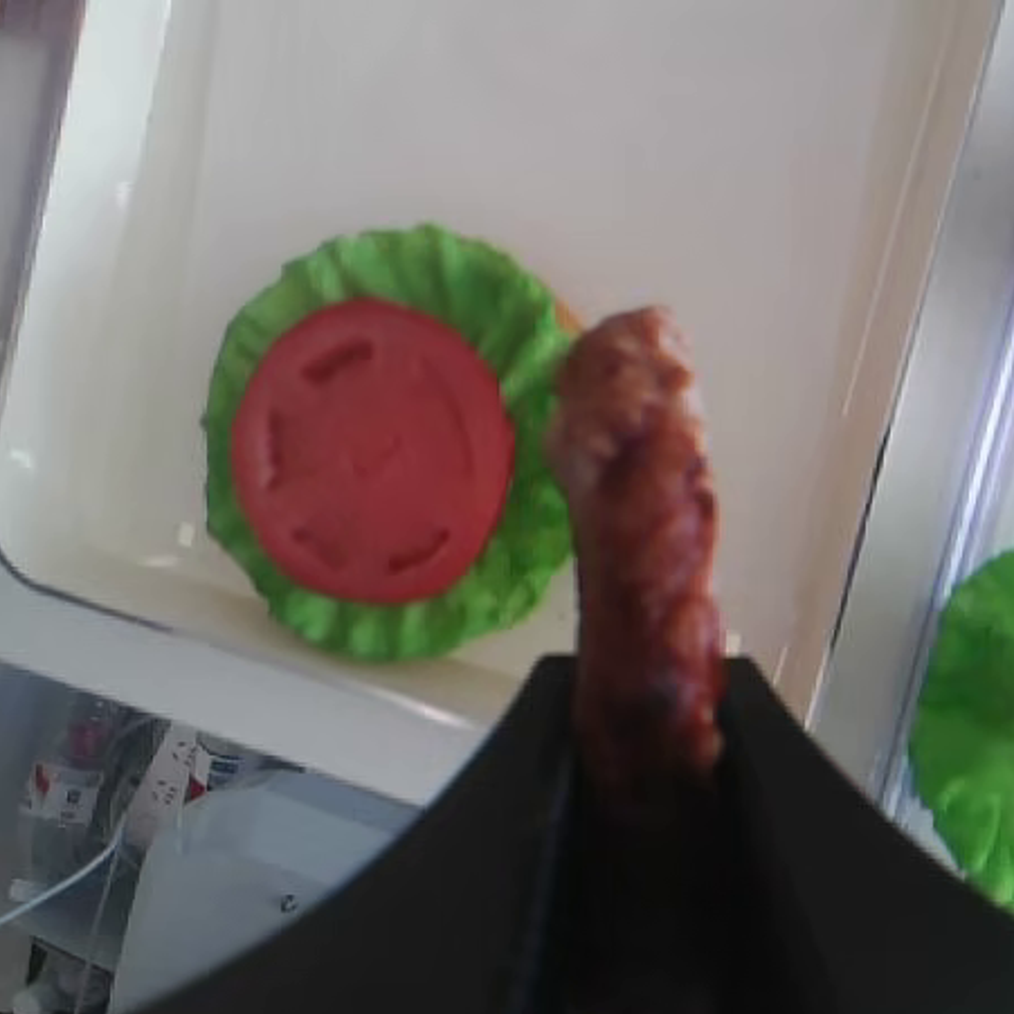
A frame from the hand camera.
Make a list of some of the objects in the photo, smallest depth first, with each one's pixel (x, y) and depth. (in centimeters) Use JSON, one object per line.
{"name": "red tomato slice", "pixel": [374, 448], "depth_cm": 29.2}
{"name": "green lettuce leaf", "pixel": [473, 286], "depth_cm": 29.3}

